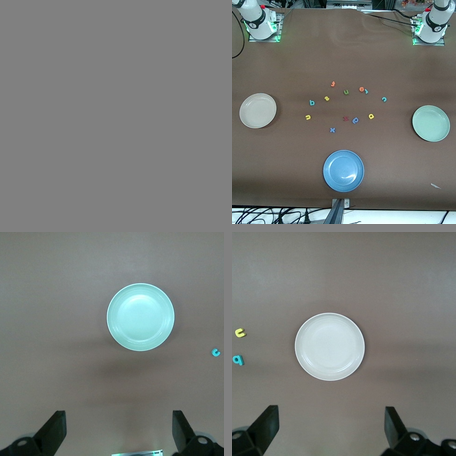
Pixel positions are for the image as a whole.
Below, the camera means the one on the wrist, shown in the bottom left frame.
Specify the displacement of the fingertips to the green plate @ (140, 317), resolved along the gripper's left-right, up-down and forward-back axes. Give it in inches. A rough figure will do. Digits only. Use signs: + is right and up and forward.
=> (+2, +4, +16)
